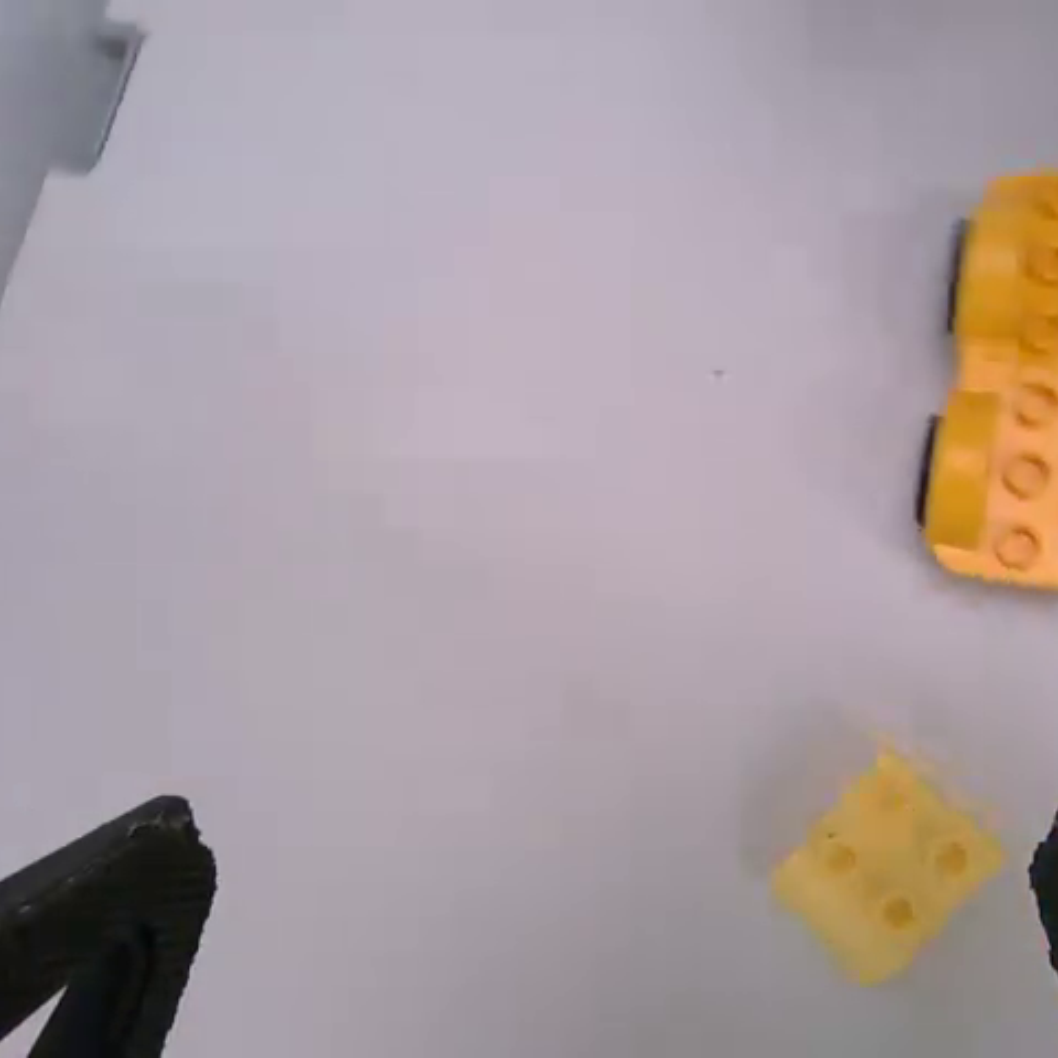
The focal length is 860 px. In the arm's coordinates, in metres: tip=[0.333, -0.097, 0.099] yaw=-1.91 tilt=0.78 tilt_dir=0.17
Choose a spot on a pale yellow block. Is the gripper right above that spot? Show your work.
Pale yellow block: at (889, 865)
Going straight down, the gripper lands at: (850, 776)
Gap right in the picture: about 0.010 m
Gap up in the picture: about -0.018 m
Picture right, in the arm's axes = (cos(yaw), sin(yaw)) = (cos(-1.91), sin(-1.91)) = (-0.333, -0.943)
Picture up, in the arm's axes = (-sin(yaw), cos(yaw)) = (0.943, -0.333)
Move = gap right * picture right + gap up * picture up = 0.010 * (-0.333, -0.943) + (-0.018) * (0.943, -0.333) = (-0.020, -0.003) m
Target = tip + move = (0.333, -0.097) + (-0.020, -0.003) = (0.313, -0.100) m
Distance to move = sqrt((-0.020)^2 + (-0.003)^2) = 0.02022 m
Lined up (within 0.02 m)? 0.02022 >= 0.02, so no
